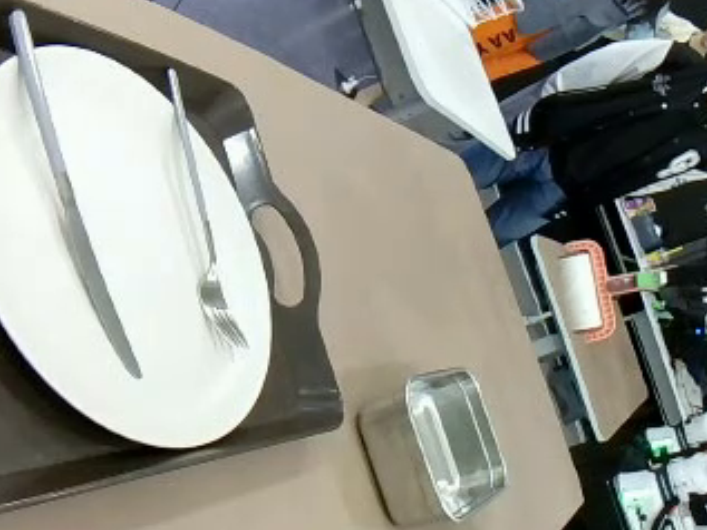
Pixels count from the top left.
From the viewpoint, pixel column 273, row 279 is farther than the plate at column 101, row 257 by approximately 18.5 centimetres.
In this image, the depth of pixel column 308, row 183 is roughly 76.1 centimetres.
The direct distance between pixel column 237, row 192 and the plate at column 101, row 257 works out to 17.2 centimetres.
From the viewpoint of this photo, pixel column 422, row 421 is 67.9 centimetres away.
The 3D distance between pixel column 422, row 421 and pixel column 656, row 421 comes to 291.8 centimetres.
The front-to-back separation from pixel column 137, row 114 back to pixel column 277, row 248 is 14.3 centimetres.
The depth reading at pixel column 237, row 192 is 60.7 centimetres.
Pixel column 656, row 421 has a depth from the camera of 326.5 centimetres.
